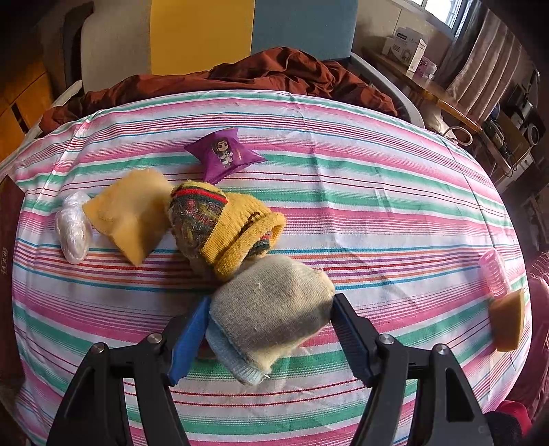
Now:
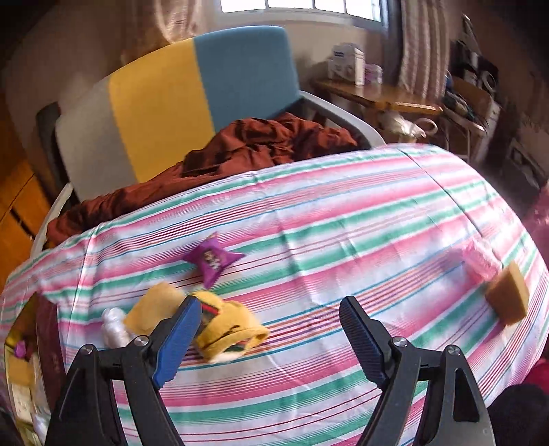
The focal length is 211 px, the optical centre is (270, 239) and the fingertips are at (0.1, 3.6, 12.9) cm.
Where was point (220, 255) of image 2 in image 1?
[235, 150]
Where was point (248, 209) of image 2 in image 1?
[278, 121]
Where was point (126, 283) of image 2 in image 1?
[106, 169]
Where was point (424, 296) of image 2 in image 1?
[444, 283]
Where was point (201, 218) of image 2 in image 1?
[220, 116]
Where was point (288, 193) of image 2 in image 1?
[327, 122]
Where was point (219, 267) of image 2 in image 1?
[230, 164]
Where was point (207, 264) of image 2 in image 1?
[216, 157]
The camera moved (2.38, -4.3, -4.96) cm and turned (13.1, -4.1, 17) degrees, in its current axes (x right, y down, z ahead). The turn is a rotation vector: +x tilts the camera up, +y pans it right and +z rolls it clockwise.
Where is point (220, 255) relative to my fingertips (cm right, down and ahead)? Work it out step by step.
In image 1: (235, 150)
Lens distortion: too large to triangulate
Depth: about 22.3 cm
Right of the camera: about -5.4 cm
Down from the camera: about 1.8 cm
Offset = (right, down, depth) - fingertips = (-5.4, 1.8, 22.3) - (0.1, 3.6, 12.9) = (-5.5, -1.8, 9.4) cm
Between the fingers? no
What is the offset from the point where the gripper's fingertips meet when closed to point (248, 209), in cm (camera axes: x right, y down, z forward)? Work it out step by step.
In image 1: (278, 121)
Lens distortion: too large to triangulate
Depth: about 30.1 cm
Right of the camera = (x - centre x) * depth / focal length = (248 - 270) * 30.1 / 211 = -3.1 cm
Down from the camera = (y - centre y) * depth / focal length = (209 - 239) * 30.1 / 211 = -4.3 cm
Offset = (right, down, depth) - fingertips = (-3.1, -4.3, 30.1) - (0.1, 3.6, 12.9) = (-3.2, -7.9, 17.2) cm
Between the fingers? no
